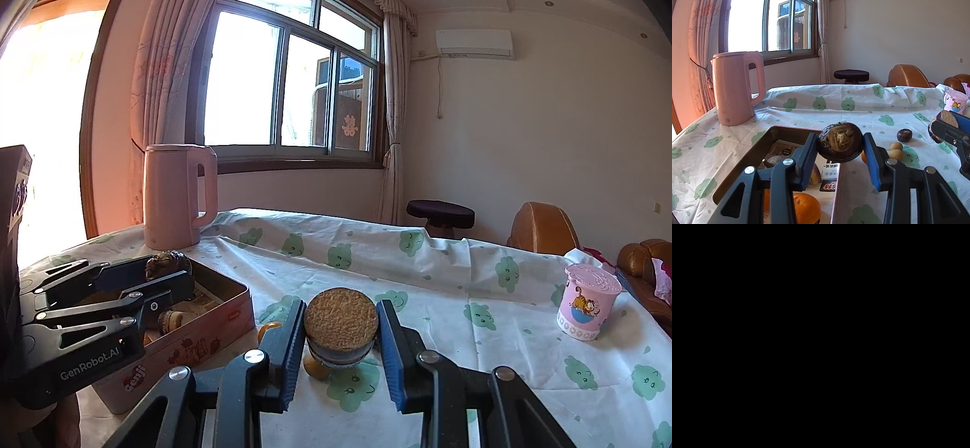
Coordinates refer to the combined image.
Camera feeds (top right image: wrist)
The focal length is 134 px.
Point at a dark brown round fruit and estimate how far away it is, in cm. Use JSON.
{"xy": [842, 150], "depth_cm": 10.0}
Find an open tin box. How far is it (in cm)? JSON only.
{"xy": [791, 129], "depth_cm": 24.3}
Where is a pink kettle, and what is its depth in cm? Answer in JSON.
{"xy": [737, 88], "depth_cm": 30.0}
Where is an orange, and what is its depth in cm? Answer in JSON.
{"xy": [806, 209], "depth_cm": 10.7}
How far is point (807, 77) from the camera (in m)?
2.070
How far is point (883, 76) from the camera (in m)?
2.426
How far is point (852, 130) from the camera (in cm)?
11.1
